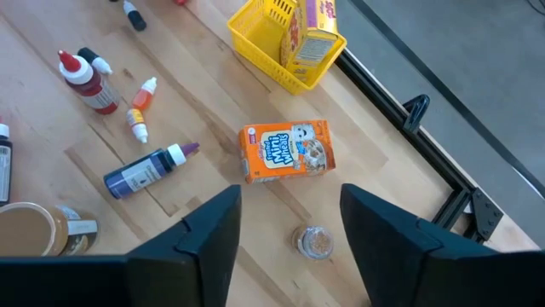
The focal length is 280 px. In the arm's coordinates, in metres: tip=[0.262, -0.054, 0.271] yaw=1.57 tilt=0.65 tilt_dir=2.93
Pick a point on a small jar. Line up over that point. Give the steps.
Small jar: pixel (314, 241)
Spot straight below the gripper: (246, 220)
Gap right in the image: about 0.079 m
Gap up in the image: about -0.026 m
Image right, in the arm's axes = (cos(yaw), sin(yaw)) = (cos(1.57), sin(1.57)) = (0.001, 1.000)
Image up, in the arm's axes = (-sin(yaw), cos(yaw)) = (-1.000, 0.001)
Move = gap right * image right + gap up * image up = 0.079 * (0.001, 1.000) + (-0.026) * (-1.000, 0.001) = (0.026, 0.079) m
Goal = tip + move = (0.262, -0.054) + (0.026, 0.079) = (0.288, 0.025) m
Length of the move = sqrt(0.026^2 + 0.079^2) = 0.083 m
Lined up before moving (within 0.02 m)? 0.083 >= 0.02, so no
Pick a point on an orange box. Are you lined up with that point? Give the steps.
Orange box: pixel (288, 153)
Spot straight below the gripper: (246, 220)
Gap right in the image: about 0.050 m
Gap up in the image: about 0.087 m
Image right, in the arm's axes = (cos(yaw), sin(yaw)) = (cos(1.57), sin(1.57)) = (0.001, 1.000)
Image up, in the arm's axes = (-sin(yaw), cos(yaw)) = (-1.000, 0.001)
Move = gap right * image right + gap up * image up = 0.050 * (0.001, 1.000) + 0.087 * (-1.000, 0.001) = (-0.087, 0.050) m
Goal = tip + move = (0.262, -0.054) + (-0.087, 0.050) = (0.175, -0.004) m
Length of the move = sqrt((-0.087)^2 + 0.050^2) = 0.100 m
Lined up (within 0.02 m)? 0.100 >= 0.02, so no
